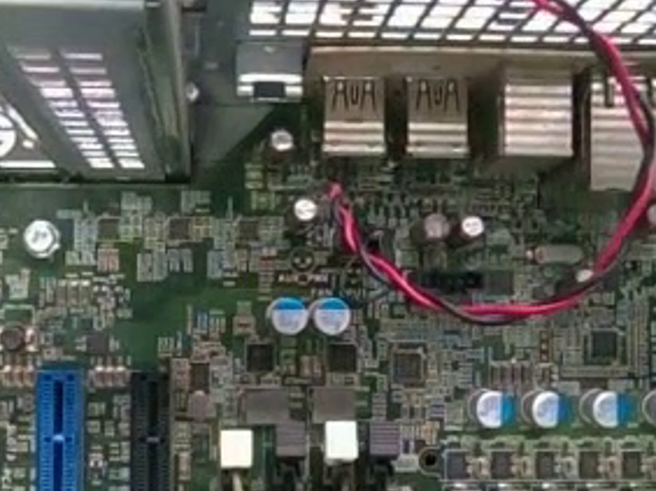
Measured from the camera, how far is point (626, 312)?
0.719ft

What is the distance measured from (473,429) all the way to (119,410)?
81 millimetres

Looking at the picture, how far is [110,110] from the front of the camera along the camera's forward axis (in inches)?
5.78

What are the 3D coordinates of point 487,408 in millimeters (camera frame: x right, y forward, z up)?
(35, 203, -36)

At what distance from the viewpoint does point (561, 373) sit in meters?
0.215

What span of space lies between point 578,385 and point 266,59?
0.103 metres

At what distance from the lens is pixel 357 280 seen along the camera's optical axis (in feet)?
0.695

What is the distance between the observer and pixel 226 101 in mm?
199

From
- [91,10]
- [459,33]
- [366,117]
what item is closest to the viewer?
[91,10]

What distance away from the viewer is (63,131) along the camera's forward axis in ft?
0.524

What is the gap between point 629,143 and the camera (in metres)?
0.192

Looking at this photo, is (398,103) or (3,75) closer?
(3,75)

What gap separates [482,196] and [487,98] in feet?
0.088

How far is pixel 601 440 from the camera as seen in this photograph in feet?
0.704

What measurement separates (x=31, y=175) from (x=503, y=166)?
10.4cm

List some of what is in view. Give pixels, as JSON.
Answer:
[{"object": "red wire", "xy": [515, 308]}]

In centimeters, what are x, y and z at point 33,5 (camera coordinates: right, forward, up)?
(-3.2, 10.1, 2.6)

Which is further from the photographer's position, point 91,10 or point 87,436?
point 87,436
